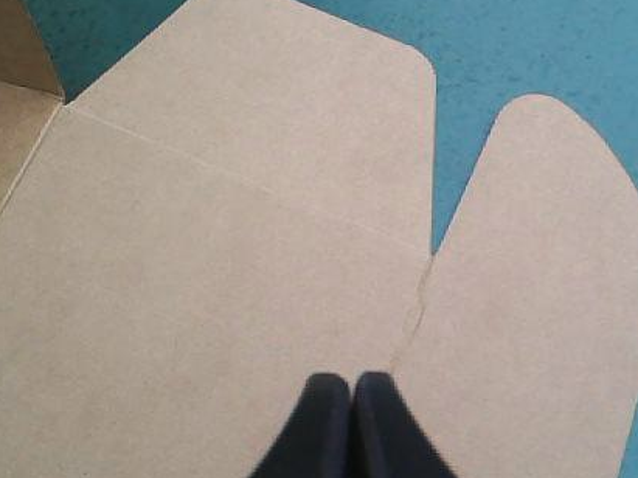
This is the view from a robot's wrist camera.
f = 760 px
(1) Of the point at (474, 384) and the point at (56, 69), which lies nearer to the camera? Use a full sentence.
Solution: Of the point at (56, 69) and the point at (474, 384), the one nearer the lens is the point at (474, 384).
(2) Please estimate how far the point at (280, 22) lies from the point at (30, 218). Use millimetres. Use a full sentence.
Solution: The point at (280, 22) and the point at (30, 218) are 153mm apart.
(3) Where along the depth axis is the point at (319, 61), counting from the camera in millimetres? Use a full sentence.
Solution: The estimated depth of the point at (319, 61) from the camera is 378mm.
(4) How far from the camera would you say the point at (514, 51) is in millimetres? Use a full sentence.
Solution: Seen from the camera, the point at (514, 51) lies at a depth of 377mm.
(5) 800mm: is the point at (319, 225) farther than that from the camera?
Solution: no
